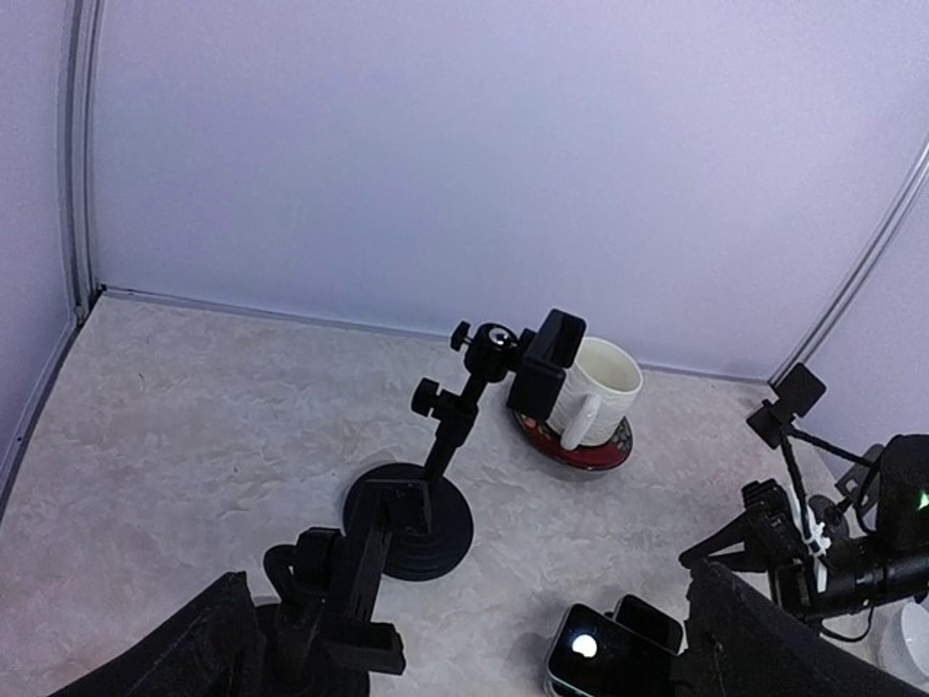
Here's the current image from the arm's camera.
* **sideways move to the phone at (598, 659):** Right 9.8 centimeters.
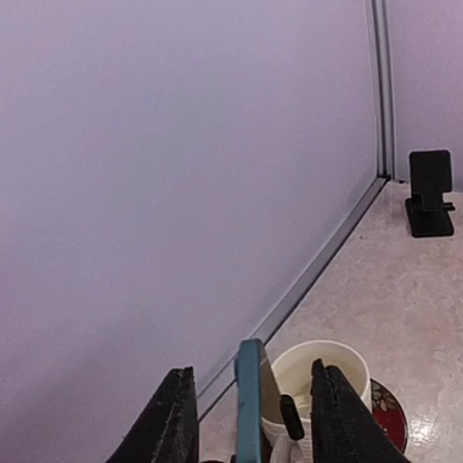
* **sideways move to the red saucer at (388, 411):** Right 13.9 centimeters.
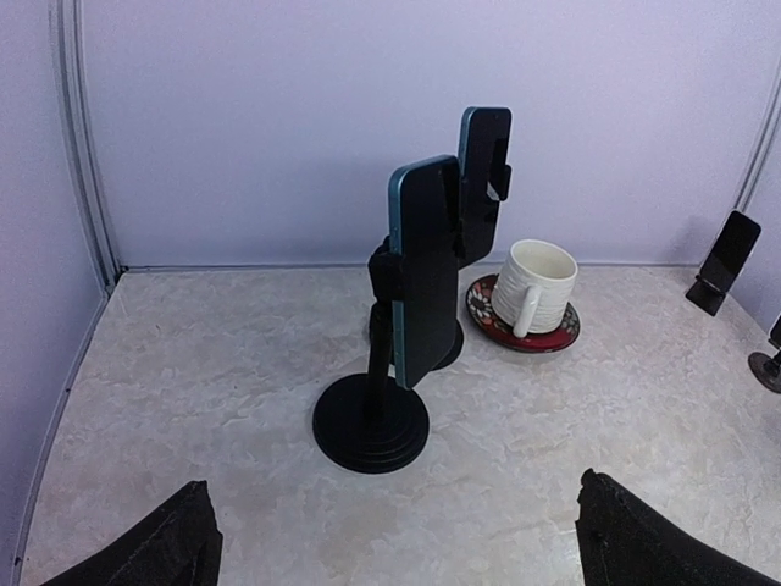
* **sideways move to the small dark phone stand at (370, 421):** Left 2.0 centimeters.
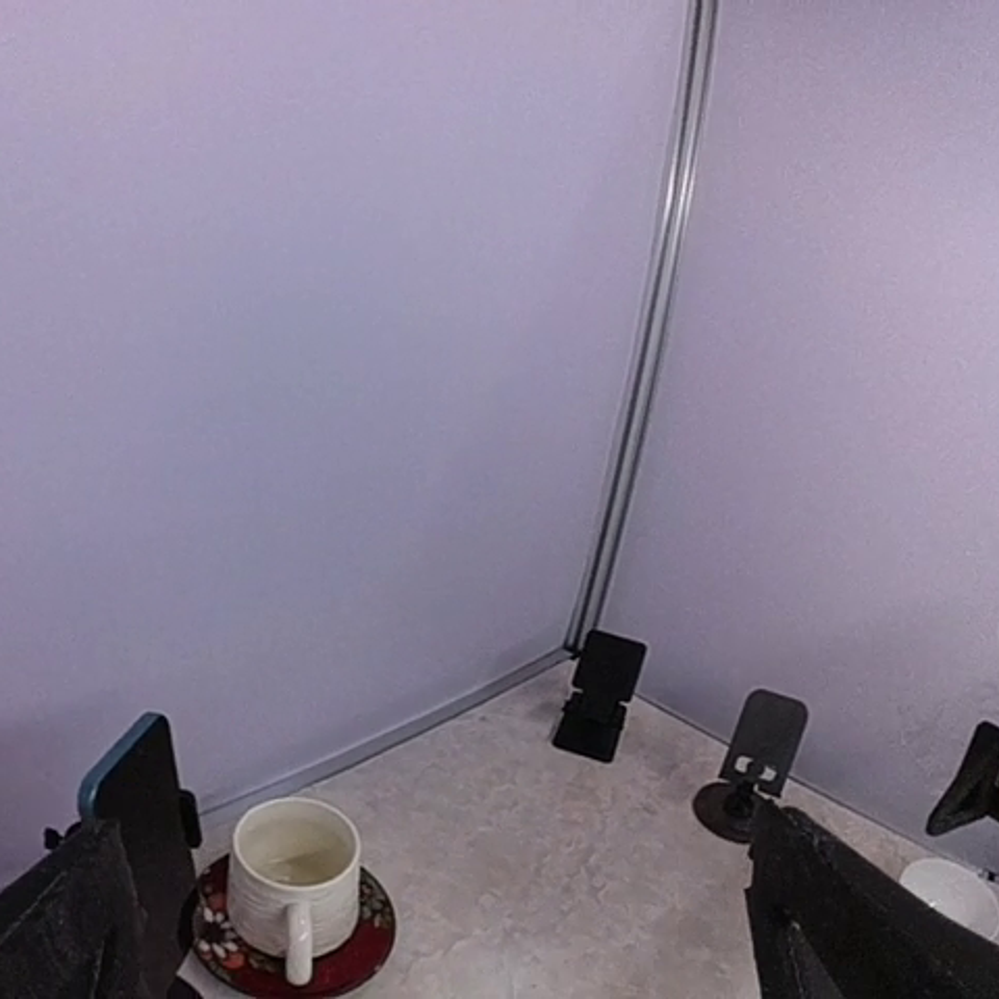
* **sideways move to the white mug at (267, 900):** Left 11.1 centimeters.
